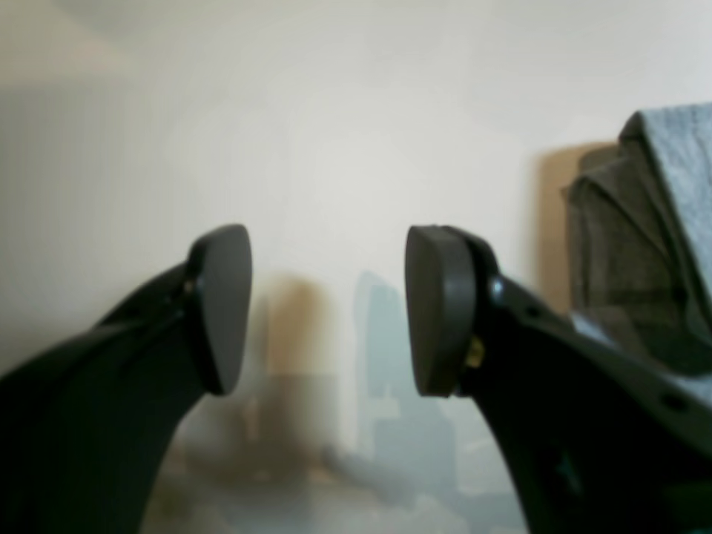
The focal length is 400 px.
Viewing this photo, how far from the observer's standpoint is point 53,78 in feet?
0.748

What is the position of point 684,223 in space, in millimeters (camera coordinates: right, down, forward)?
(115, -15, 146)

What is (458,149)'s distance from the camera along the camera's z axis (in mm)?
175

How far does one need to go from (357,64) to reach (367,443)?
0.178 m

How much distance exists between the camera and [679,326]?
0.505 feet

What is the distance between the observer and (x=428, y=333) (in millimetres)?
94

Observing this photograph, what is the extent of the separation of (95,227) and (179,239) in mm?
57

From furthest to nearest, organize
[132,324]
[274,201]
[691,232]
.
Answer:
[274,201]
[691,232]
[132,324]

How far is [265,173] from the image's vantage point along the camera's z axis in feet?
0.656

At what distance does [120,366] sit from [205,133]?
171 mm

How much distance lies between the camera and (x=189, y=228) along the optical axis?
0.214 m

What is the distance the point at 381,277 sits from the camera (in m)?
0.186

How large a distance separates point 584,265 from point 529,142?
53mm

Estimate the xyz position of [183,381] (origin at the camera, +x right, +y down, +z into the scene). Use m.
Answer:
(-0.037, 0.025, 0.084)

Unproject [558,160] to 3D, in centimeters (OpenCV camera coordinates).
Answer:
(8.0, -4.2, 16.5)

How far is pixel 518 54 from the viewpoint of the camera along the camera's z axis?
0.547 ft

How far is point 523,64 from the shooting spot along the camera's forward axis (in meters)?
0.166

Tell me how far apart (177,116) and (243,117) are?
0.040m

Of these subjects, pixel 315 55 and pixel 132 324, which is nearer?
pixel 132 324

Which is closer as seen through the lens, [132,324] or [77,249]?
[132,324]

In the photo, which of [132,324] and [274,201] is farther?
[274,201]

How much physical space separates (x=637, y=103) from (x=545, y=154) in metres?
0.035

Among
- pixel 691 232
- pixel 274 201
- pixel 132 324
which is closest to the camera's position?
pixel 132 324
